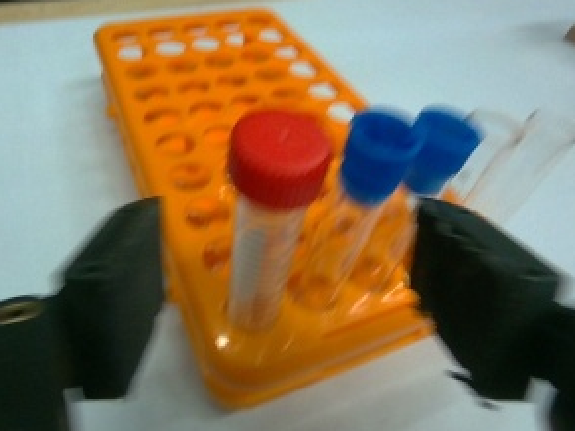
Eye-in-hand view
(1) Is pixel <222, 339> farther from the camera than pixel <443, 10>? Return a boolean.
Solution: False
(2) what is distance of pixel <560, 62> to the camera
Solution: About 414 mm
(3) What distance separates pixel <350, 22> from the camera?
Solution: About 419 mm
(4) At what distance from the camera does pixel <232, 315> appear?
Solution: About 134 mm
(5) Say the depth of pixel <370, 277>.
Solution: About 146 mm
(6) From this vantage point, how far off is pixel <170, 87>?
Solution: About 222 mm
